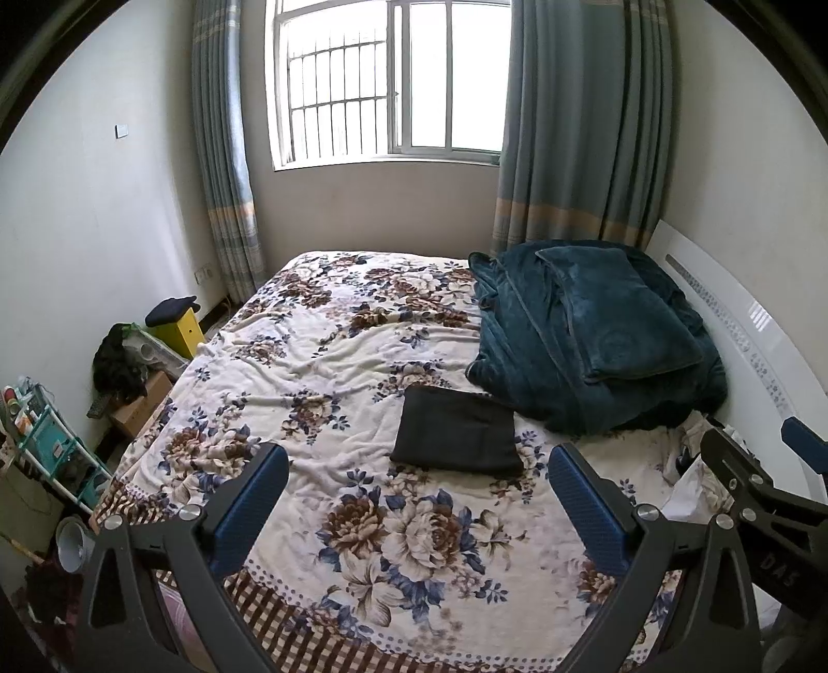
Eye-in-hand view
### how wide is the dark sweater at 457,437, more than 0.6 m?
Nope.

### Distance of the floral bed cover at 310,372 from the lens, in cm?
95.6

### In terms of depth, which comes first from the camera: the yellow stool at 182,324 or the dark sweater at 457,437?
dark sweater

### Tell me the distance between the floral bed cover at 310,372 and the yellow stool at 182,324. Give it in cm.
109.0

